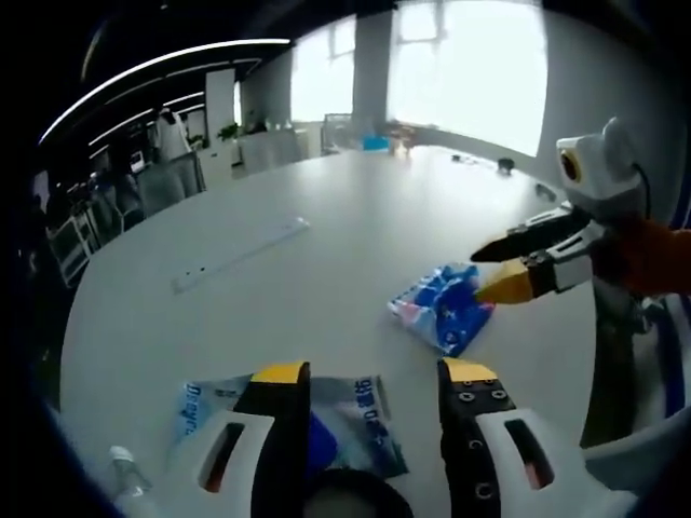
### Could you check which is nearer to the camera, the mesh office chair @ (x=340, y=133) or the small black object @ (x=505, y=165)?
The small black object, it seems.

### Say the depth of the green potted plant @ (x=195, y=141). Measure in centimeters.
Approximately 341.4 cm.

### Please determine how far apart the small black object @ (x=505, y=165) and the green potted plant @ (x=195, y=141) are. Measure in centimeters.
I get 558.9 cm.

